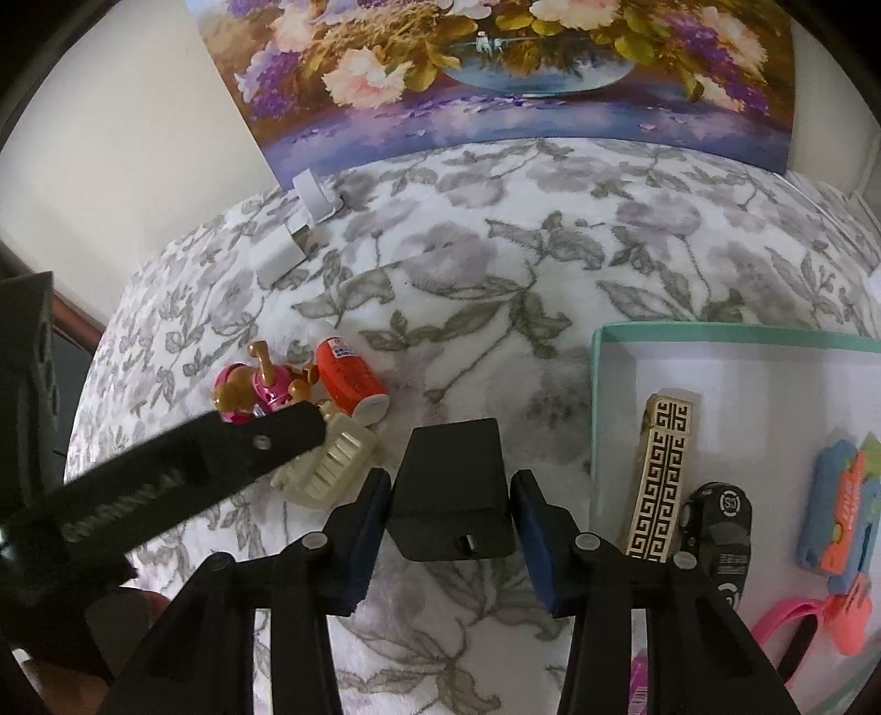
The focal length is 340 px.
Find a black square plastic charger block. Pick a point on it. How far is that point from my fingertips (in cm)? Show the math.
Where the fingertips would meet: pixel (449, 480), depth ≈ 12.9 cm
Black square plastic charger block: pixel (451, 510), depth ≈ 9.7 cm
Ahead = object depth - fingertip depth = 9.7 - 12.9 = -3.2 cm
Right of the fingertips ≈ 0.0 cm
Down from the fingertips ≈ 0.0 cm
Distance = sqrt(ahead^2 + right^2 + down^2) = sqrt((-3.2)^2 + 0.0^2 + 0.0^2) = 3.2 cm
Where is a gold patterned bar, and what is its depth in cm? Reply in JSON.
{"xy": [665, 418], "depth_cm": 12.0}
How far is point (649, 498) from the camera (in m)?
0.111
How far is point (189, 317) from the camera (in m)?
0.280
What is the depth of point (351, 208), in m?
0.262
